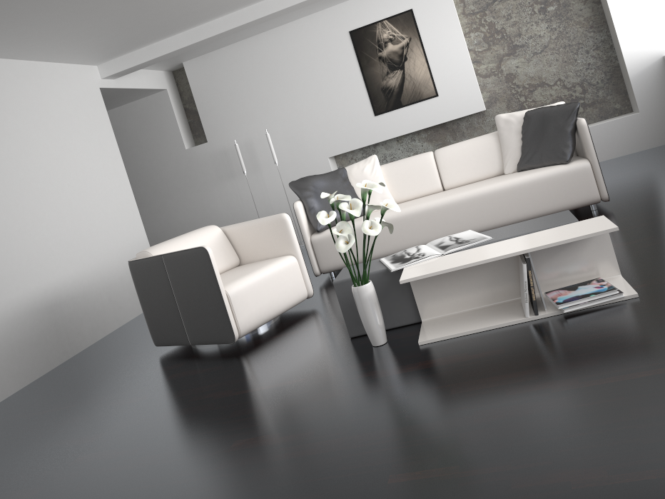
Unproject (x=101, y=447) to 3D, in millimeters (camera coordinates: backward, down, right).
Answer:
(-2989, 893, -1054)

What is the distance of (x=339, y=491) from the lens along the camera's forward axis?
6.59ft

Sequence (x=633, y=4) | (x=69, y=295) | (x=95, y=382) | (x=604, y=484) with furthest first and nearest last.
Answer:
(x=633, y=4) > (x=69, y=295) > (x=95, y=382) > (x=604, y=484)

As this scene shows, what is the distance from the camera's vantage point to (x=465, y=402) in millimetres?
2314

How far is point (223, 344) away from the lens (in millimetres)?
4076

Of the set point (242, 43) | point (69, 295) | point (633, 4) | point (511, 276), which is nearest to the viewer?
point (511, 276)

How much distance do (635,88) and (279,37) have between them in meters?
3.87

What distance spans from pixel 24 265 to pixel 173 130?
10.7ft

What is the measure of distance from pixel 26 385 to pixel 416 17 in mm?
5104

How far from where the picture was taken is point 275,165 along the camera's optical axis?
743cm

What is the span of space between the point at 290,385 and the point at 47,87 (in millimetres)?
3997

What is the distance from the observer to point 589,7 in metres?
6.47

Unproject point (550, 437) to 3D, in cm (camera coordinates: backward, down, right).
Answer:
(-193, 54, 64)

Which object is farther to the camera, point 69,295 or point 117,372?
point 69,295

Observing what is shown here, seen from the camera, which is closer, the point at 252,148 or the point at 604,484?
the point at 604,484

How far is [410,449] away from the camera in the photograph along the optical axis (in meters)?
2.12

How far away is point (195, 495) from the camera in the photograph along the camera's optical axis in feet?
7.45

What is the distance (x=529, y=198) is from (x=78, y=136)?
4037mm

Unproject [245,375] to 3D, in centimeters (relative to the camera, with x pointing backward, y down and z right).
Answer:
(-335, 64, -45)

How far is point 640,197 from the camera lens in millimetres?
4494

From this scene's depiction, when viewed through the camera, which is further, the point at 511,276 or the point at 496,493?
the point at 511,276

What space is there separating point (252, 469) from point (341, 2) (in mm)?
5688

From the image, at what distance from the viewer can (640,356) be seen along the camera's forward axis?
88.2 inches
